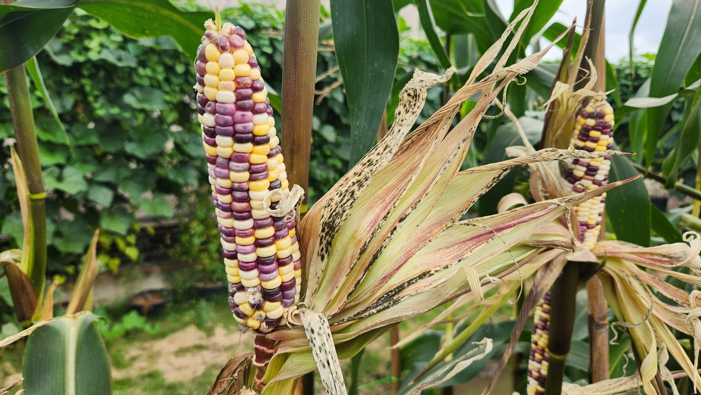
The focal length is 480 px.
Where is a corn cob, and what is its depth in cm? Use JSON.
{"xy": [245, 180], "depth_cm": 27.5}
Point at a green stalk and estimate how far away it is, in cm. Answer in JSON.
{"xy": [32, 174], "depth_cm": 46.0}
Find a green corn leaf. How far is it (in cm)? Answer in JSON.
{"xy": [628, 204], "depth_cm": 49.1}
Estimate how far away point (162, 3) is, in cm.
37.3
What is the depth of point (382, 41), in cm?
35.2
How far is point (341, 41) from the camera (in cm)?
35.0
